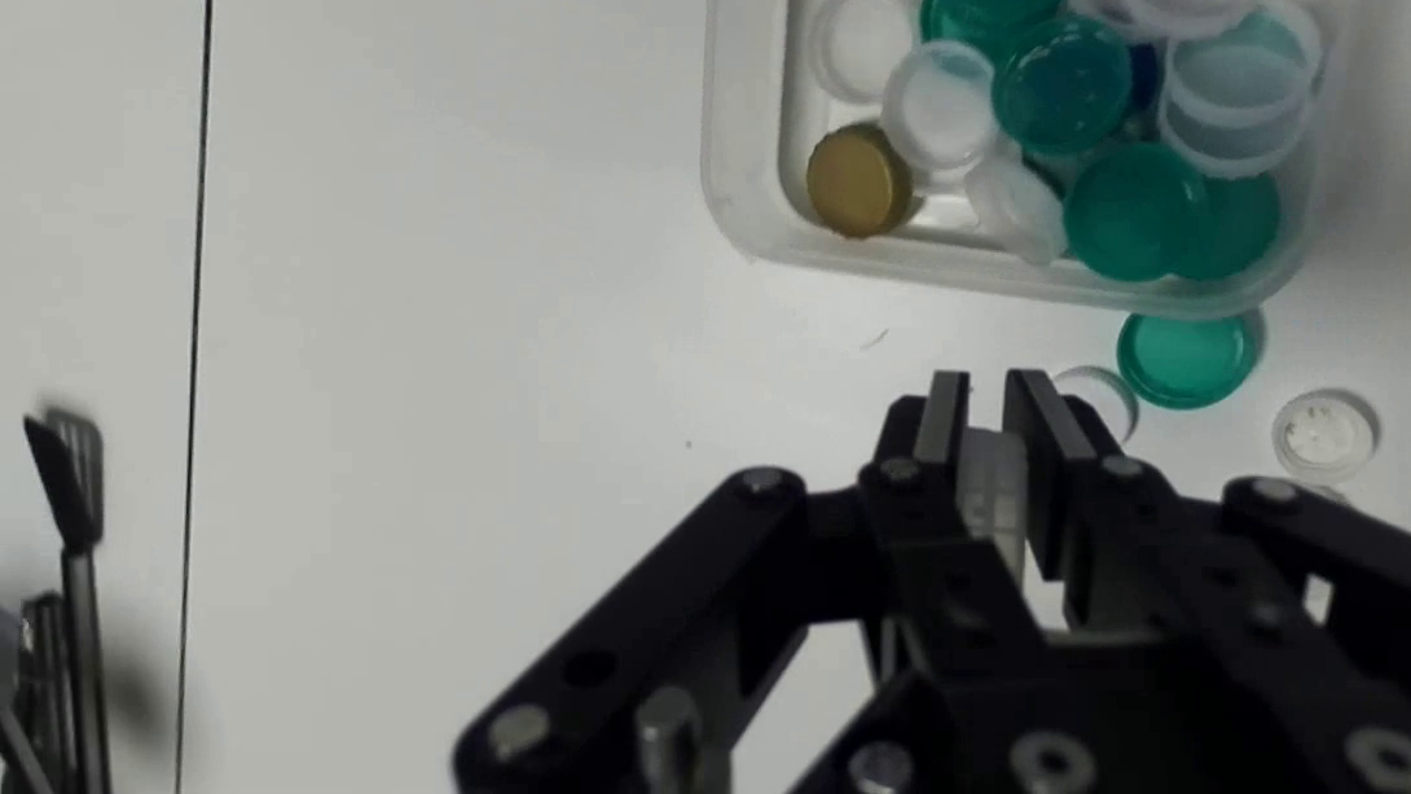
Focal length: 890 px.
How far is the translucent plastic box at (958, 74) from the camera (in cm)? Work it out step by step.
Real size ≈ 20.7 cm
Edge pixels: (707, 61), (1341, 95)
Size in the image = √((1341 - 707)² + (95 - 61)²) = 635 px
Depth = focal length · real size / size in the image = 890 · 20.7 / 635 = 29.0 cm
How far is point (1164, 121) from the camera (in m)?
0.255
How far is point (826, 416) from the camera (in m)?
0.346
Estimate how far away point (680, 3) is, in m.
0.335
